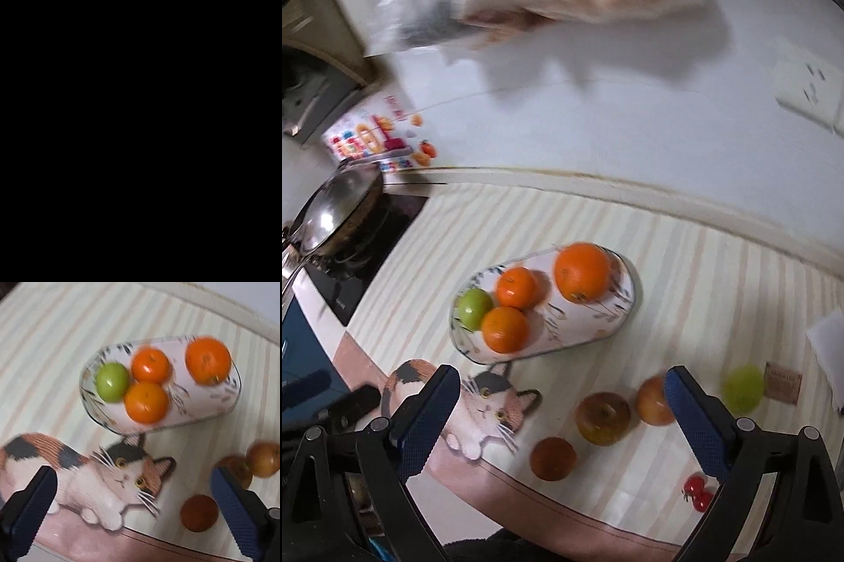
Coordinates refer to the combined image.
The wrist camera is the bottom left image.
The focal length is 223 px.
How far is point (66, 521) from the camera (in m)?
0.287
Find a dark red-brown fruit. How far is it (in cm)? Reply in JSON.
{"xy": [199, 512], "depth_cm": 26.5}
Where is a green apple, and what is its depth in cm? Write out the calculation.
Position in the image: (112, 382)
Opposite edges: (111, 362), (111, 403)
Size in pixels = 403 - 362 = 41 px
Real size: about 6.0 cm
Depth = focal length * real size / size in pixels = 223 * 6.0 / 41 = 32.6 cm
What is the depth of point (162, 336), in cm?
42.5
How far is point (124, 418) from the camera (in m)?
0.344
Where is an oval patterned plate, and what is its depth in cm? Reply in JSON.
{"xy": [203, 407], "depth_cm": 36.2}
